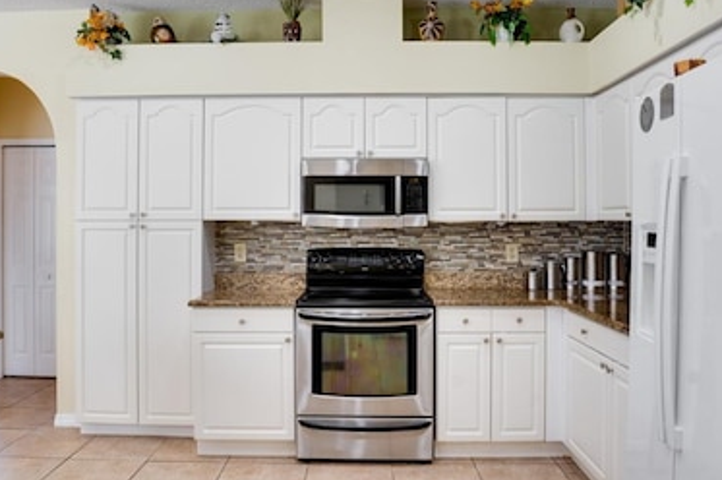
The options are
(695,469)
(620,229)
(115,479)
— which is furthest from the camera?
(620,229)

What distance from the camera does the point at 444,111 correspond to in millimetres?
3330

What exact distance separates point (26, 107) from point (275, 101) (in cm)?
272

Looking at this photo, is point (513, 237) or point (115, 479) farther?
point (513, 237)

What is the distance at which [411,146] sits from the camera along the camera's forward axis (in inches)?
131

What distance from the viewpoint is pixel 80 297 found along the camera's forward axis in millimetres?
3357

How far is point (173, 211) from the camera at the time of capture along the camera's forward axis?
3.34 m

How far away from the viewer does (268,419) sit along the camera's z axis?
319cm

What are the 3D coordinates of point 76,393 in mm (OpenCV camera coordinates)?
(-1809, 970, 3546)

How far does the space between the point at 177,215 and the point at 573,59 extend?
253 centimetres

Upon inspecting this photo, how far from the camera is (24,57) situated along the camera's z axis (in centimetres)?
351

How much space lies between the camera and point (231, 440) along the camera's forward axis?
10.5 ft

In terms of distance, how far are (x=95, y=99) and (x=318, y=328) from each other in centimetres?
194

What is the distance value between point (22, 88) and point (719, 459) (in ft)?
17.3

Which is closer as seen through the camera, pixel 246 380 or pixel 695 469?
pixel 695 469

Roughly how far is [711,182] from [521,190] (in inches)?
75.8

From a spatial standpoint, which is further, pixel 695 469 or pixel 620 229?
pixel 620 229

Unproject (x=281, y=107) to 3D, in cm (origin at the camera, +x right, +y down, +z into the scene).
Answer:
(-48, -80, 332)

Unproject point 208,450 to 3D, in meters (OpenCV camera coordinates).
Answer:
(-0.88, 1.20, 3.25)

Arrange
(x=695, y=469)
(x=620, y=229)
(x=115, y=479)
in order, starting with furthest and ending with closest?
(x=620, y=229), (x=115, y=479), (x=695, y=469)

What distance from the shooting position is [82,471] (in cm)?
301

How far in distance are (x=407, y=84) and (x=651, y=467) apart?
2.28 meters

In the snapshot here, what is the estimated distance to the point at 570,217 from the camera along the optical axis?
3.36m
